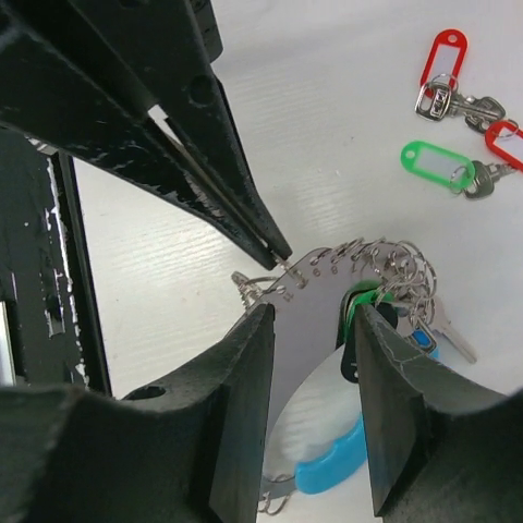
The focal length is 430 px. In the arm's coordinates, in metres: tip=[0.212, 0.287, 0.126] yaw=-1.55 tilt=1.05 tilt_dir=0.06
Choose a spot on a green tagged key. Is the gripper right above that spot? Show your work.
Green tagged key: at (440, 166)
Going straight down, the gripper lands at: (321, 315)
Error right in the image ≈ 0.073 m
Error up in the image ≈ 0.098 m
Image right, in the arm's axes = (cos(yaw), sin(yaw)) = (cos(-1.55), sin(-1.55)) = (0.021, -1.000)
Image up, in the arm's axes = (-sin(yaw), cos(yaw)) = (1.000, 0.021)
Move = error right × image right + error up × image up = 0.073 × (0.021, -1.000) + 0.098 × (1.000, 0.021) = (0.100, -0.071) m
New position = tip + move = (0.212, 0.287) + (0.100, -0.071) = (0.312, 0.216) m
Length of the move = √(0.100² + (-0.071)²) = 0.123 m
Lined up (within 0.02 m)? 0.123 ≥ 0.02, so no
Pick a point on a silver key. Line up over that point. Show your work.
Silver key: at (488, 174)
Going straight down, the gripper lands at: (321, 315)
Error right in the image ≈ 0.103 m
Error up in the image ≈ 0.091 m
Image right, in the arm's axes = (cos(yaw), sin(yaw)) = (cos(-1.55), sin(-1.55)) = (0.021, -1.000)
Image up, in the arm's axes = (-sin(yaw), cos(yaw)) = (1.000, 0.021)
Move = error right × image right + error up × image up = 0.103 × (0.021, -1.000) + 0.091 × (1.000, 0.021) = (0.093, -0.101) m
New position = tip + move = (0.212, 0.287) + (0.093, -0.101) = (0.305, 0.186) m
Length of the move = √(0.093² + (-0.101)²) = 0.137 m
Lined up to begin with (within 0.02 m)? 0.137 ≥ 0.02, so no
